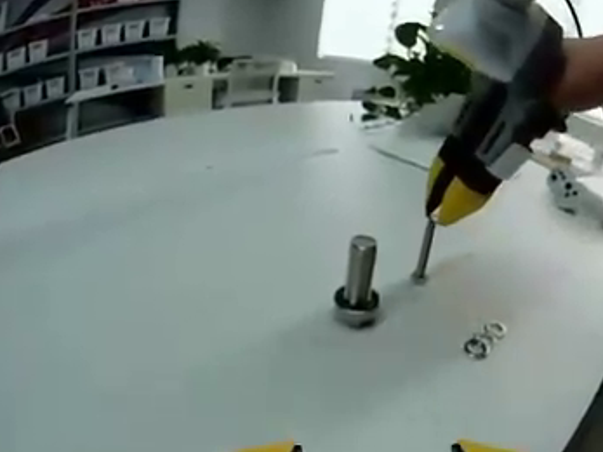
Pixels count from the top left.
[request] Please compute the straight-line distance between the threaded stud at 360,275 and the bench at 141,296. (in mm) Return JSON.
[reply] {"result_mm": 192}
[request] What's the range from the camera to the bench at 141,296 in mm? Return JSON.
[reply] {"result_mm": 302}
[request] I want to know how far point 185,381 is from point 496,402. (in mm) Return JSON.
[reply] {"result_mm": 212}
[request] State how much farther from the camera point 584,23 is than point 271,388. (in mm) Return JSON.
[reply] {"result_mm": 1530}
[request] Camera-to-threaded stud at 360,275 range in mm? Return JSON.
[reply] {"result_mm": 258}
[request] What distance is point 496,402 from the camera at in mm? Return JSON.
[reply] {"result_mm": 201}
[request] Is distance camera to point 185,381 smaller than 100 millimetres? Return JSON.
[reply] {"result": false}
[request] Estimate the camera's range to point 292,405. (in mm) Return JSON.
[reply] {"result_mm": 207}
